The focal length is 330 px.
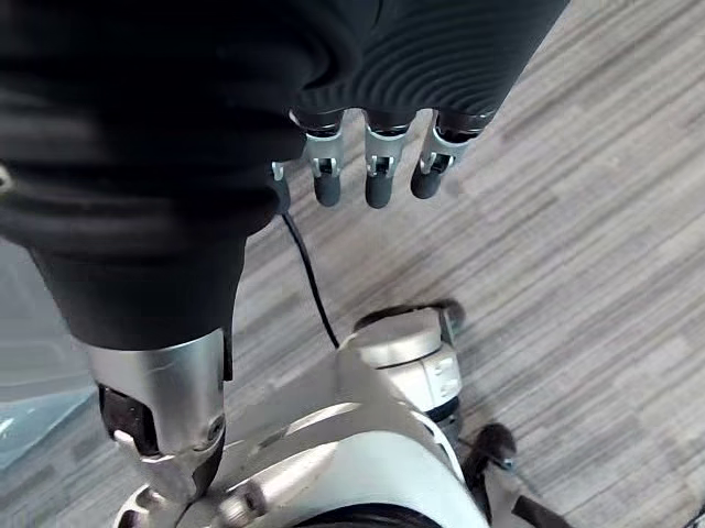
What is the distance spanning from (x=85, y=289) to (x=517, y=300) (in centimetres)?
62.9

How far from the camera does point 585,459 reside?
1.782 ft

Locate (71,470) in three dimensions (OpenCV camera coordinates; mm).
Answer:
(-537, 385, 640)

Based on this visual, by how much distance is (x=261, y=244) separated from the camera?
661mm

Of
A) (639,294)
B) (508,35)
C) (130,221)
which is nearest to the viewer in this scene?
(130,221)

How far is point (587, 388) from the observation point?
1.820 feet

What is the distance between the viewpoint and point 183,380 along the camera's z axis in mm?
89

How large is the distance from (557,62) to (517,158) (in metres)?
0.210

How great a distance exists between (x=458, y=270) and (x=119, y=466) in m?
0.738

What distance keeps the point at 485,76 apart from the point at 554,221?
61.2cm

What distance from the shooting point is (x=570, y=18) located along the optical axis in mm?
638

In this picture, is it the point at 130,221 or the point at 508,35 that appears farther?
the point at 508,35

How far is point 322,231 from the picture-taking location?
645 mm

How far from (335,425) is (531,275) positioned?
0.545 metres

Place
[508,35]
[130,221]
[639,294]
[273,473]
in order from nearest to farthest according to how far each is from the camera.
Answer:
[130,221] < [508,35] < [273,473] < [639,294]

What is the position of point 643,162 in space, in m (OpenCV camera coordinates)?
(0.530, -0.200, 0.583)

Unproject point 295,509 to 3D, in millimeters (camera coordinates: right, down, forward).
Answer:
(-19, 90, 126)

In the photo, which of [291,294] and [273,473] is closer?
[273,473]

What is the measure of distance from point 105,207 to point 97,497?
0.847m

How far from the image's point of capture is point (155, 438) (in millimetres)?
99

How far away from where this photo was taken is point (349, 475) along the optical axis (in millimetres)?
136

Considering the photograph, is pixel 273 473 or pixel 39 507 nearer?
pixel 273 473

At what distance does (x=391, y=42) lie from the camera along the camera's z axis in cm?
6.8
